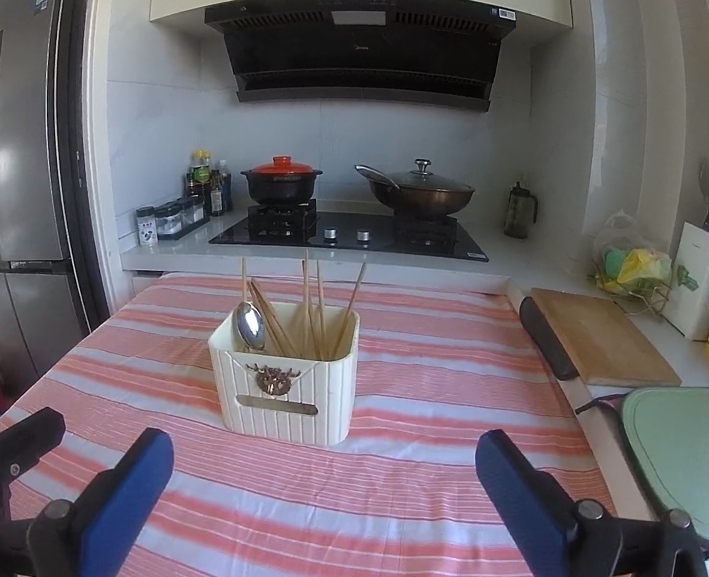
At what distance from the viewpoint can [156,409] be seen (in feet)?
1.408

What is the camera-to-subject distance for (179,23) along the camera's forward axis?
874 millimetres

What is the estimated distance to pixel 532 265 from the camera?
0.914 meters

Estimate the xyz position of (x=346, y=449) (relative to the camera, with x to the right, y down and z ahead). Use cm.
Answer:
(-0.7, 18.8, 40.3)

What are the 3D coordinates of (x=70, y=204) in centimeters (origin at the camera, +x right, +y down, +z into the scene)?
(-74.2, -24.5, 74.7)

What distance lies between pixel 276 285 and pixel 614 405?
70.2 centimetres

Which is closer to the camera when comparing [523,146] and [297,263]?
[297,263]

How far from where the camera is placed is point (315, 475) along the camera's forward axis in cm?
36.5

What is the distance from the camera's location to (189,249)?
0.896 meters

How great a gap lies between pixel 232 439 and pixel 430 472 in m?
0.238

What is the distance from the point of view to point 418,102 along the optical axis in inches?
47.20

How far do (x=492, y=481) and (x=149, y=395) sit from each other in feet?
1.627

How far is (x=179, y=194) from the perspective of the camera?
1178 millimetres

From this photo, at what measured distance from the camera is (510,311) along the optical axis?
30.47 inches

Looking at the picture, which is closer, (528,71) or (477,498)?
(477,498)

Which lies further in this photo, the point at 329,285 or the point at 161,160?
the point at 161,160

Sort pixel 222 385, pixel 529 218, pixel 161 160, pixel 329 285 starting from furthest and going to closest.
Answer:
pixel 529 218
pixel 161 160
pixel 329 285
pixel 222 385

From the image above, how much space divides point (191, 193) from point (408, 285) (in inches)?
33.42

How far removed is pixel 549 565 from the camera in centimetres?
6.1

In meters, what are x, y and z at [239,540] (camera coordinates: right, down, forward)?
(-0.105, 0.237, 0.276)

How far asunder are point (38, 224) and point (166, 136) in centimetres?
51.1

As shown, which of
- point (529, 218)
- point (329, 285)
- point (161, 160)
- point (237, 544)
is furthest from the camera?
point (529, 218)

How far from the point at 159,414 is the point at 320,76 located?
111.9 cm
